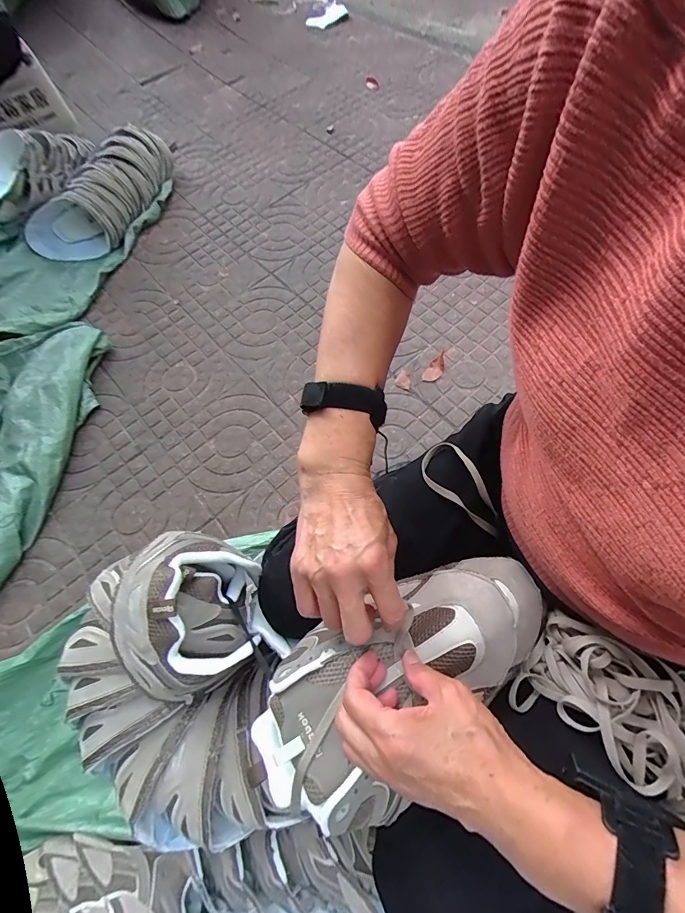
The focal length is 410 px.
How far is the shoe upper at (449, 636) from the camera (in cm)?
34.7
